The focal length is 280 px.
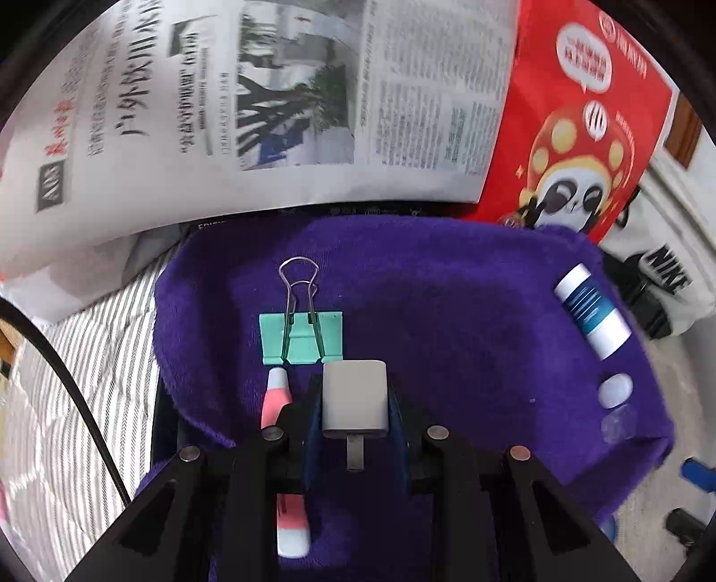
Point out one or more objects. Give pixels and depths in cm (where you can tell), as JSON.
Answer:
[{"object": "clear cap", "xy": [620, 425]}, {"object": "small white plug", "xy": [615, 390]}, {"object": "grey USB adapter", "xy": [355, 398], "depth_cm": 10.1}, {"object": "purple towel", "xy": [448, 303], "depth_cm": 17.1}, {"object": "blue-and-white bottle", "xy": [591, 314]}, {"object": "newspaper", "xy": [269, 99], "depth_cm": 9.7}]

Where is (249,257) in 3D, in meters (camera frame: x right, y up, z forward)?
(-0.061, 0.031, 0.153)

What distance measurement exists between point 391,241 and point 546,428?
0.506ft

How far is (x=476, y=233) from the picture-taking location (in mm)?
176

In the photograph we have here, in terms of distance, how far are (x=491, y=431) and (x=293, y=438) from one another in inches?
4.26

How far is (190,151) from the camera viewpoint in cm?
9.0

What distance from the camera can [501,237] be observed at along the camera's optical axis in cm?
18.0

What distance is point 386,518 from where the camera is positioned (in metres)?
0.098

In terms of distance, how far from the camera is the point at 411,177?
142 mm

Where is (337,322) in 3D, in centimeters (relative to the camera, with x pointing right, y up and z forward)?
(-0.7, -0.6, 13.4)

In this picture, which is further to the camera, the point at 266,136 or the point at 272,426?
the point at 266,136

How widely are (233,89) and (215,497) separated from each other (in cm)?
16.3

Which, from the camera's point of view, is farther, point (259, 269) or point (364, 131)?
point (259, 269)

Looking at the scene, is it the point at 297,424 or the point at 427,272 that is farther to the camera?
the point at 427,272

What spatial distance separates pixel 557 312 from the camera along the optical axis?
18.0cm

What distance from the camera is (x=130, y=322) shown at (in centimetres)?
14.8

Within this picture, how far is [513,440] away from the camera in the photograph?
12.1 centimetres

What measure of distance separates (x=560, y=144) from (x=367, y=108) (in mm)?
152
